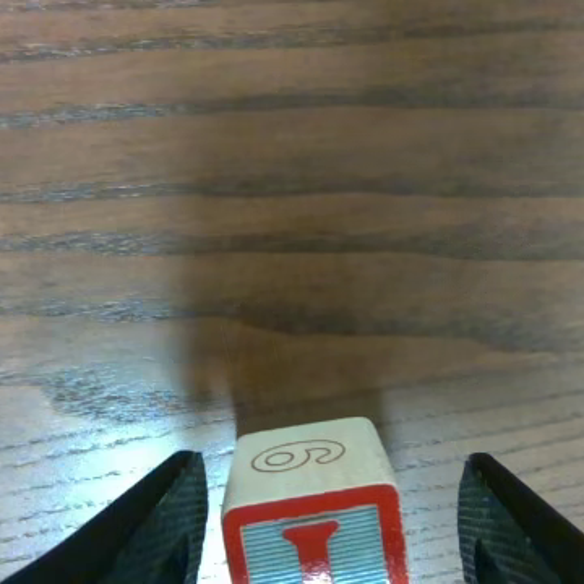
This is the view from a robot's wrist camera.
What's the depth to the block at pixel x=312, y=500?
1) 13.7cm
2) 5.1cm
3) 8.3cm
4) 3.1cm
3) 8.3cm
